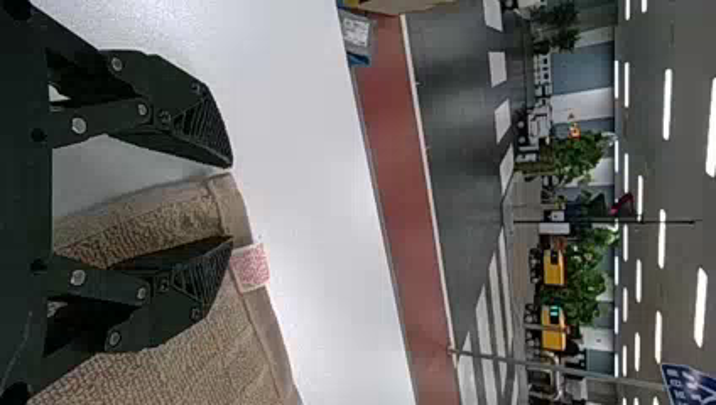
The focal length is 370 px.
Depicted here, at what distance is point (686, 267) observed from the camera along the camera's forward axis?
225.69 inches

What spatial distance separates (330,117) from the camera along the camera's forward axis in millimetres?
303

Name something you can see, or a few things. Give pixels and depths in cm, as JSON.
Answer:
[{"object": "towel", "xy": [211, 206], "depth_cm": 19.3}, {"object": "small tag", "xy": [252, 267], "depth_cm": 20.8}]

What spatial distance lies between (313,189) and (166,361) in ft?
0.49

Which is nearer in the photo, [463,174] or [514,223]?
[463,174]

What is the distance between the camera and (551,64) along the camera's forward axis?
11.62 meters

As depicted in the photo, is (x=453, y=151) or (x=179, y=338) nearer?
(x=179, y=338)

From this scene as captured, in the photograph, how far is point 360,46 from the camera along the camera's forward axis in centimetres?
180.6

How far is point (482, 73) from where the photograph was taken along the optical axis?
5.15 metres

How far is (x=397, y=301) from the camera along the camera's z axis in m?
2.49

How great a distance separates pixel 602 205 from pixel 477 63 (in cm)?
298.5

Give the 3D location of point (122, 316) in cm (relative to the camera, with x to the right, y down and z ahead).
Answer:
(-7.7, 3.8, 11.8)

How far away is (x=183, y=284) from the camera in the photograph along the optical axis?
143 mm

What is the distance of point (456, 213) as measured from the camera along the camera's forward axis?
3.72 metres

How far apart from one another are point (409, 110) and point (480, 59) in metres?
3.03

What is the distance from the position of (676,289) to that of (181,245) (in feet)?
27.57

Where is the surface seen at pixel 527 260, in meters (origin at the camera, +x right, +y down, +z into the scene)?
(3.956, 1.399, 8.503)

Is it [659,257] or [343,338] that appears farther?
[659,257]
